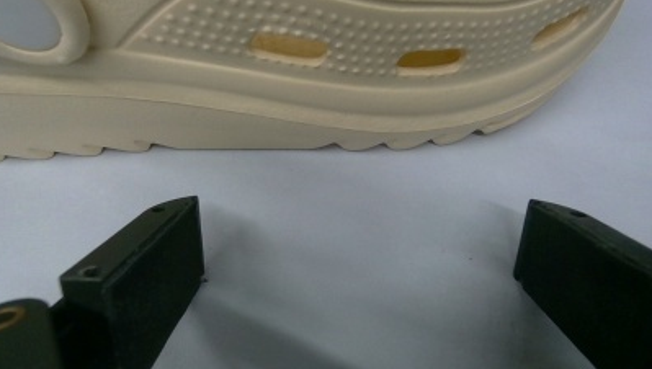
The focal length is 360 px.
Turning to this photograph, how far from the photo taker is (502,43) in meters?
0.087

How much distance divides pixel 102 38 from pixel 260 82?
0.113ft

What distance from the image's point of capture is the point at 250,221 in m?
0.106

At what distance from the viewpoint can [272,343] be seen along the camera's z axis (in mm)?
91

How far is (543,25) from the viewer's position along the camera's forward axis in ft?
0.285

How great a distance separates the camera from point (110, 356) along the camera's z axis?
54mm

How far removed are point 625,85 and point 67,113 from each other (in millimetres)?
186

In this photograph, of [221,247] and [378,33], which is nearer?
[378,33]

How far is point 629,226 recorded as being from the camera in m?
0.107

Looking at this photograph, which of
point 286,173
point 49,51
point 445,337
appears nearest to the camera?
point 49,51

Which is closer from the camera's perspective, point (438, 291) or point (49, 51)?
point (49, 51)

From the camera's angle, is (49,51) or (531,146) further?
(531,146)

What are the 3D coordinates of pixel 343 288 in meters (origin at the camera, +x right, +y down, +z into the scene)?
(0.005, 0.028, 0.097)

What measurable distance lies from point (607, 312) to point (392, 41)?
68 mm

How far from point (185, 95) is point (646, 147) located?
0.484 ft

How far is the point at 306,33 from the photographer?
0.077 metres

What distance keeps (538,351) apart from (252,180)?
8.9 cm

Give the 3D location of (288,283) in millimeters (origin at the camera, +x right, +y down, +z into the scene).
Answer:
(-10, 27, 98)

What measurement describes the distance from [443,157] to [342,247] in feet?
0.150

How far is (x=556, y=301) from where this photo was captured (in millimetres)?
75

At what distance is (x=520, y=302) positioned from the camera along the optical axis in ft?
0.294

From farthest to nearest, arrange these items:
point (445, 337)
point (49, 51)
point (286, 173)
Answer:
point (286, 173) > point (445, 337) > point (49, 51)

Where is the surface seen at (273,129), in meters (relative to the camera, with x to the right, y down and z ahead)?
(-0.015, -0.016, 0.103)
